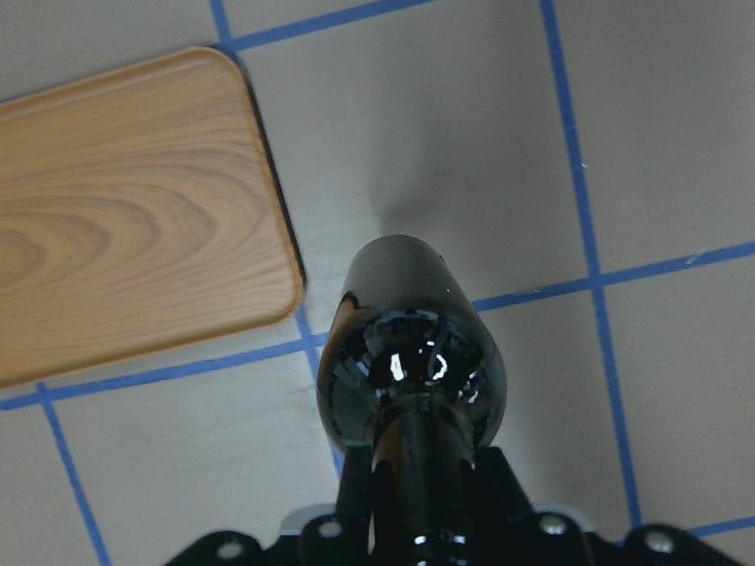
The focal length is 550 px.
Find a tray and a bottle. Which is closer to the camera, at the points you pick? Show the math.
Tray: pixel (119, 225), depth: about 45.1 cm
Bottle: pixel (407, 355), depth: about 19.1 cm
Compare the depths: 19.1 < 45.1
Closer: bottle
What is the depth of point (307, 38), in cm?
41.8
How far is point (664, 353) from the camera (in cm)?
44.8
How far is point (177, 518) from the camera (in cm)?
50.0
